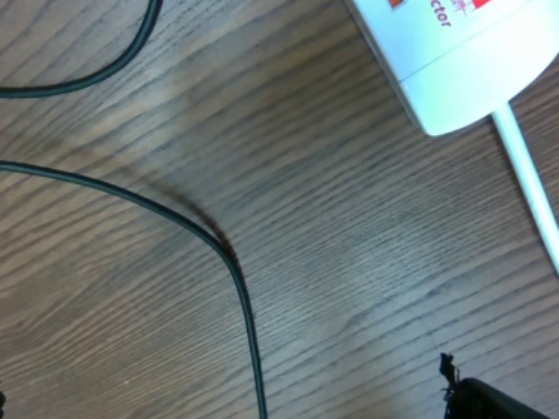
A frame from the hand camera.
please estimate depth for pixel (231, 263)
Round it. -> Approx. 10 in
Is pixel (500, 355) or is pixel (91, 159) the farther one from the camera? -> Pixel (500, 355)
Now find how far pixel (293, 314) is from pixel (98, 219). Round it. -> Approx. 5 in
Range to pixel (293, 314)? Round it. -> Approx. 11 in
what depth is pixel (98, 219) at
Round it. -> Approx. 10 in
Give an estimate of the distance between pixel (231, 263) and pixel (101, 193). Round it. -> Approx. 3 in
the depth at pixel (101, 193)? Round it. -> Approx. 9 in
